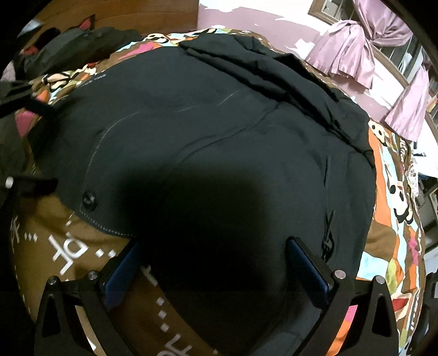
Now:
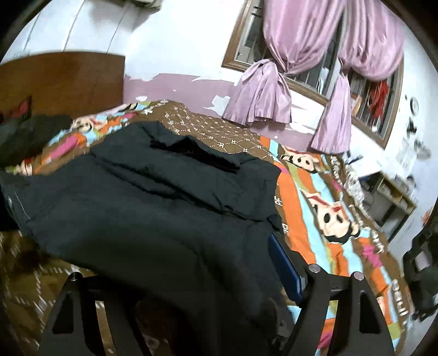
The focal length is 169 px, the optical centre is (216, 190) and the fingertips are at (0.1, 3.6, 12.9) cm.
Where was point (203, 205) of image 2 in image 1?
[311, 114]
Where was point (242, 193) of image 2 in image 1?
[344, 118]
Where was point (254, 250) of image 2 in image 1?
[355, 173]
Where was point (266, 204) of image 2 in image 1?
[363, 138]
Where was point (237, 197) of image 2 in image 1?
[342, 119]
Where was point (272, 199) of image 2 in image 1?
[367, 137]
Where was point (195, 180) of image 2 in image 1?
[308, 87]
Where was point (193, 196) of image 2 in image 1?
[306, 100]
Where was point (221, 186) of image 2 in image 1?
[330, 102]
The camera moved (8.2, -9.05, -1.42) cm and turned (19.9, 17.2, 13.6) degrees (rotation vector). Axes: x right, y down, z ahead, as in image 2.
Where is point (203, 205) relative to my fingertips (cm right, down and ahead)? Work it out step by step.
Same point in image 1: (311, 114)
Lens distortion: too large to triangulate
Depth by eye ≈ 30.6 cm
Right of the camera = (x - centre x) * depth / focal length = (203 - 216) * 30.6 / 169 = -2.4 cm
Down from the camera = (y - centre y) * depth / focal length = (205 - 190) * 30.6 / 169 = 2.7 cm
From the fingertips = (right, down, depth) - fingertips = (-2.4, 2.7, 30.6) - (0.1, 3.6, 12.9) = (-2.5, -0.9, 17.7) cm
Between the fingers? no
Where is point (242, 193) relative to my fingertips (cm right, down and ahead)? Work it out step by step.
Same point in image 1: (344, 118)
Lens distortion: too large to triangulate
Depth by eye ≈ 33.5 cm
Right of the camera = (x - centre x) * depth / focal length = (242 - 216) * 33.5 / 169 = 5.2 cm
Down from the camera = (y - centre y) * depth / focal length = (193 - 190) * 33.5 / 169 = 0.6 cm
From the fingertips = (right, down, depth) - fingertips = (5.2, 0.6, 33.5) - (0.1, 3.6, 12.9) = (5.1, -3.0, 20.6) cm
Between the fingers? no
